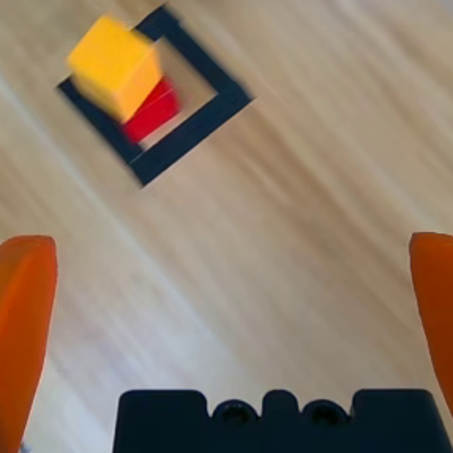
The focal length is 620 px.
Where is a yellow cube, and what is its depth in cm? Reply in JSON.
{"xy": [112, 65], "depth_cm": 36.4}
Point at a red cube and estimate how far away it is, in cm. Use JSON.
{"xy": [155, 112], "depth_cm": 41.6}
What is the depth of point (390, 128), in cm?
43.0
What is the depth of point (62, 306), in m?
0.415
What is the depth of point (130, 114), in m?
0.397
